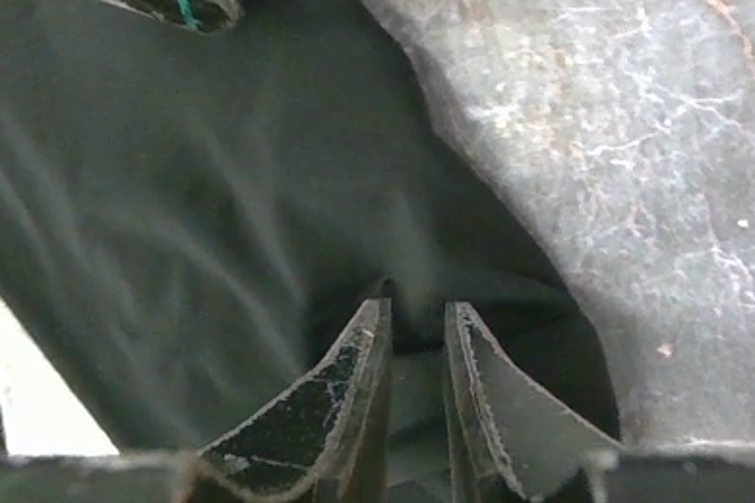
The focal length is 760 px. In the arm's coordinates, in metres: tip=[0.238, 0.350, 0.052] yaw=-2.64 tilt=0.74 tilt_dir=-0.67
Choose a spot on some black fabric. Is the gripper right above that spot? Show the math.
Black fabric: at (184, 204)
Spot straight below the gripper: (461, 281)
Gap right in the picture ≈ -0.082 m
Gap up in the picture ≈ 0.012 m
Picture right, in the arm's axes = (cos(yaw), sin(yaw)) = (cos(-2.64), sin(-2.64)) = (-0.877, -0.481)
Picture up, in the arm's axes = (-sin(yaw), cos(yaw)) = (0.481, -0.877)
Move = gap right × picture right + gap up × picture up = -0.082 × (-0.877, -0.481) + 0.012 × (0.481, -0.877) = (0.078, 0.029) m
New position = tip + move = (0.238, 0.350) + (0.078, 0.029) = (0.316, 0.379) m
Distance to move = √(0.078² + 0.029²) = 0.083 m
Lined up (within 0.02 m)? 0.083 ≥ 0.02, so no
